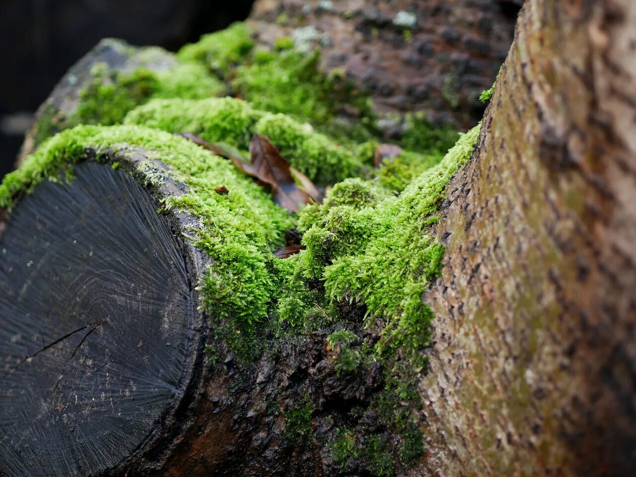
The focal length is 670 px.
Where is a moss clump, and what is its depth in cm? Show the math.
Location: (242, 128)
Endpoints: (131, 111), (360, 165)
Size in pixels = √((360 - 131)² + (165 - 111)²) = 235 px
Actual size ≈ 17.3 cm
Depth = focal length · actual size / size in pixels = 670 · 17.3 / 235 = 49.3 cm
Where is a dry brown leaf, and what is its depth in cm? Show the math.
Location: (276, 174)
Endpoints: (252, 136), (299, 209)
Size in pixels = √((299 - 252)² + (209 - 136)²) = 87 px
Actual size ≈ 5.9 cm
Depth = focal length · actual size / size in pixels = 670 · 5.9 / 87 = 45.4 cm
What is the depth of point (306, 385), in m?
0.364
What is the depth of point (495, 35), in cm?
54.8
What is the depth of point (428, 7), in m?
0.552
